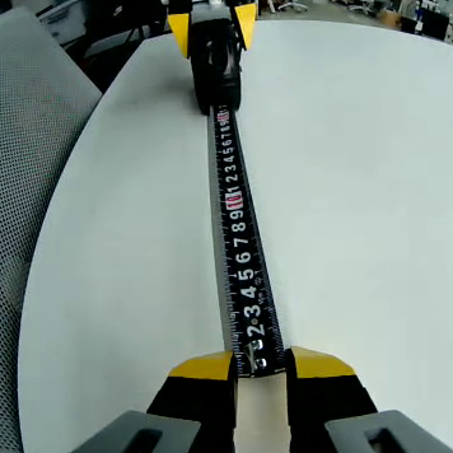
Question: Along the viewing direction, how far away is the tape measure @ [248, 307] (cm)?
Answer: Approximately 13 cm.

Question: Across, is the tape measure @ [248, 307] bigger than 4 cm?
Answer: no

